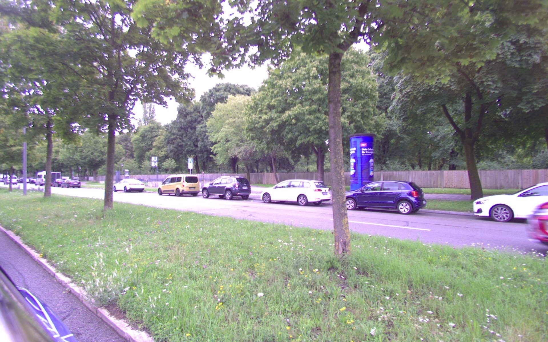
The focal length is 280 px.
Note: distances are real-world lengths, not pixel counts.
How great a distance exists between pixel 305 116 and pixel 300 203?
7.44 m

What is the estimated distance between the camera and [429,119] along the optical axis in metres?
18.7

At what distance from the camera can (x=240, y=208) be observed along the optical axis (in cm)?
1420

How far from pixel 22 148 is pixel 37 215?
54.8 ft

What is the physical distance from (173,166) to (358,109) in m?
45.5

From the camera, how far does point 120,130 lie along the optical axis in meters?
9.23

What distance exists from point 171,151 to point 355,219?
2290 inches

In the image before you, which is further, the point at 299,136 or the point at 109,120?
the point at 299,136

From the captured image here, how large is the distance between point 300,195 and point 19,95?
14.9 metres

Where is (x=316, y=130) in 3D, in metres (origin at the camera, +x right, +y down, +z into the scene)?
(3.49, -2.92, 21.30)

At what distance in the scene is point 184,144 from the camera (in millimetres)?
61645

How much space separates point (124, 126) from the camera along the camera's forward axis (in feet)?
29.4

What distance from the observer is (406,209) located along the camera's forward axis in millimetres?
12235

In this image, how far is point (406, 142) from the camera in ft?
112

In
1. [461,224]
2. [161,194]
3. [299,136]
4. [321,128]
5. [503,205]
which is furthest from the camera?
[161,194]

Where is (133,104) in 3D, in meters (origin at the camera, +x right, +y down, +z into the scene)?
(-5.25, -2.45, 10.96)

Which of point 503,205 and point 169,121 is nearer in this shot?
point 503,205

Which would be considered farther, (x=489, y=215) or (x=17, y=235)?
(x=489, y=215)

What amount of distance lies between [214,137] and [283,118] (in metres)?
20.8

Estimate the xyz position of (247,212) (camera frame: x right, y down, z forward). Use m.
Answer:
(-0.96, 1.78, 12.26)

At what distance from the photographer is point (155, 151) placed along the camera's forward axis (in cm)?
7001

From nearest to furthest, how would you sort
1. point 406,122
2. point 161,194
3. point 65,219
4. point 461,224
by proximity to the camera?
point 65,219 < point 461,224 < point 406,122 < point 161,194

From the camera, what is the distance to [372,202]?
13132mm
